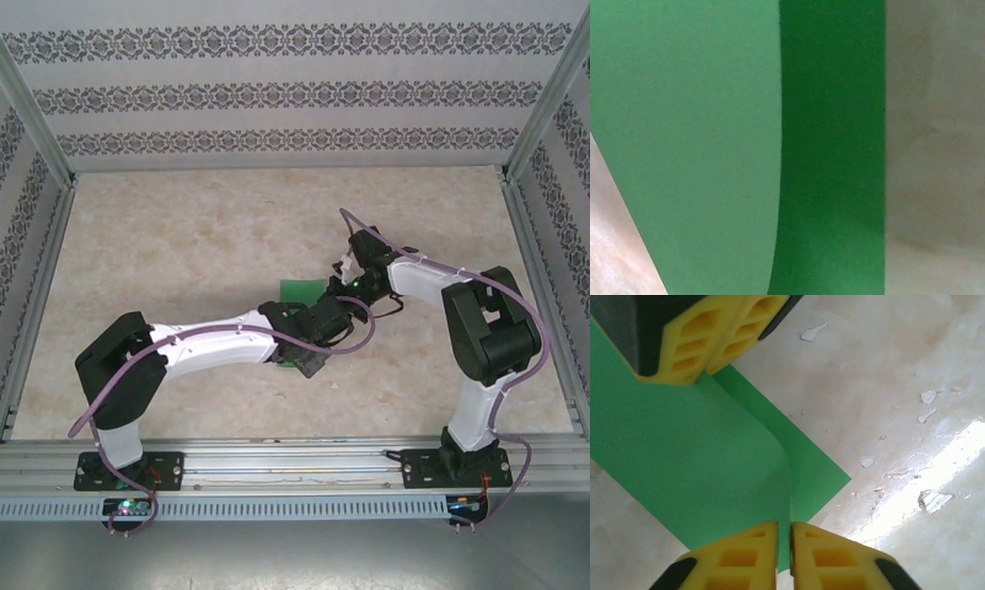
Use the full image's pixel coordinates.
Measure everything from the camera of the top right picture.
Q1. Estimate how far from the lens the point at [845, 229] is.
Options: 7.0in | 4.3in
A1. 4.3in

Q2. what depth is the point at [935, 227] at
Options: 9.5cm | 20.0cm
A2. 9.5cm

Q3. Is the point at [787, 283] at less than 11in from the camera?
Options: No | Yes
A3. Yes

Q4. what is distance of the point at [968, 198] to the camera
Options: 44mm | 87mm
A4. 87mm

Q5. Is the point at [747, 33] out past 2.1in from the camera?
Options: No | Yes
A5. Yes

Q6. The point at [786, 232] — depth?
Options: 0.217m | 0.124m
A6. 0.124m

